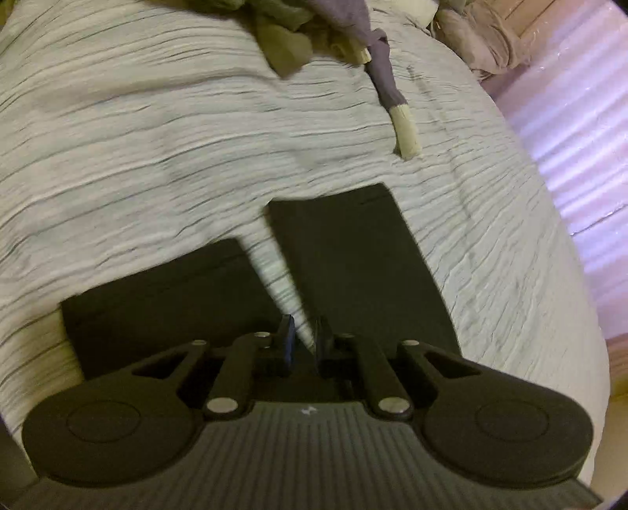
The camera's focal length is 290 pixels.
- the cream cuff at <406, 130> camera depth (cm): 37
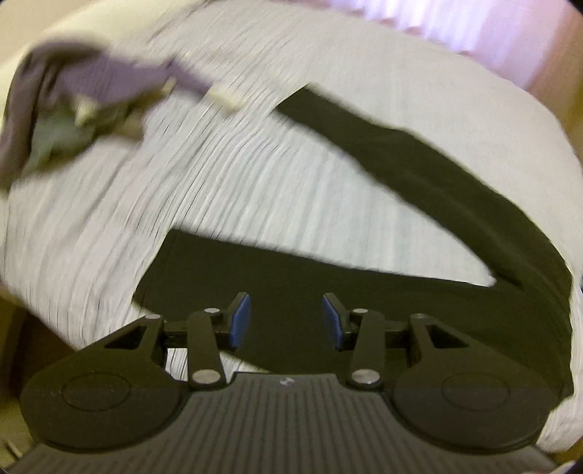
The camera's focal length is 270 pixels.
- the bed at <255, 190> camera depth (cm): 42
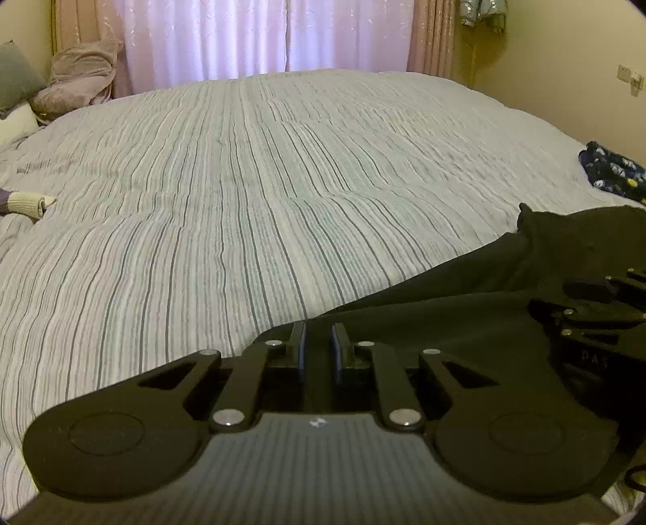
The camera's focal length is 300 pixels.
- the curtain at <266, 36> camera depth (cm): 135
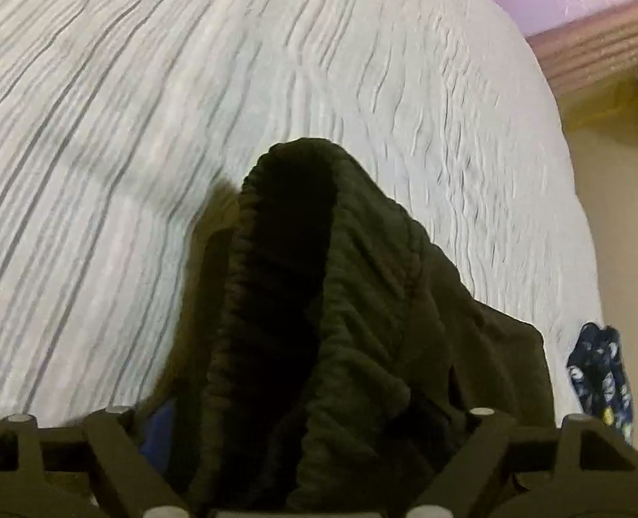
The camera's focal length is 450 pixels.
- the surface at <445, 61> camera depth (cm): 47
